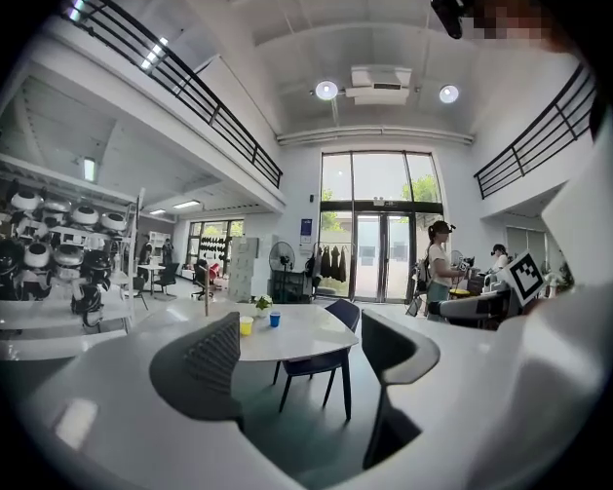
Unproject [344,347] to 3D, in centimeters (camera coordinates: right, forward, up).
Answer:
(18.2, 60.9, -48.8)

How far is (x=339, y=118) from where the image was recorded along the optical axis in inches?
143.62

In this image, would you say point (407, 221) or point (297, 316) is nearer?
point (297, 316)

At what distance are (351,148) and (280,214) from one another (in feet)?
10.21

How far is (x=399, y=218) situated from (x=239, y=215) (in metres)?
4.97

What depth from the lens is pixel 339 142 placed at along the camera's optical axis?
399.1 centimetres

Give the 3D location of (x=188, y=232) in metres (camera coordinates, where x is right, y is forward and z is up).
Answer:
(-4.492, 4.675, 0.463)

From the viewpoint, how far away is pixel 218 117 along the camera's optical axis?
1857 mm

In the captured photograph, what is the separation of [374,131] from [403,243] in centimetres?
333.8

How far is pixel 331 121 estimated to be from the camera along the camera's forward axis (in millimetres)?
3764

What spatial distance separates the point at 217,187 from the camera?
120.45 inches

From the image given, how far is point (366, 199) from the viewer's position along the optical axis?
12.808 feet

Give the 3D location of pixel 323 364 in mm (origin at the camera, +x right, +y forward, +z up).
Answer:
(112, 807, -785)

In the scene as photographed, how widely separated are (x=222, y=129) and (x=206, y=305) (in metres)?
2.98

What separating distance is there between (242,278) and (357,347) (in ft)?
10.72

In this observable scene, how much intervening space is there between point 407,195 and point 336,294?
137.46 inches

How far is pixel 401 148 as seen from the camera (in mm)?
3642

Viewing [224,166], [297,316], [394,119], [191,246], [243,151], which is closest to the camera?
[297,316]

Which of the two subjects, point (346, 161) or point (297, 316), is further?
point (346, 161)

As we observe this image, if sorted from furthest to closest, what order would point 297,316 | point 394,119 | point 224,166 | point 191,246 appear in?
point 191,246 > point 394,119 > point 224,166 > point 297,316

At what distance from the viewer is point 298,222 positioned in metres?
4.06

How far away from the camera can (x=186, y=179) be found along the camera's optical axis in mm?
2534

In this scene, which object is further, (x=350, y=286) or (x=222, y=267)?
(x=222, y=267)
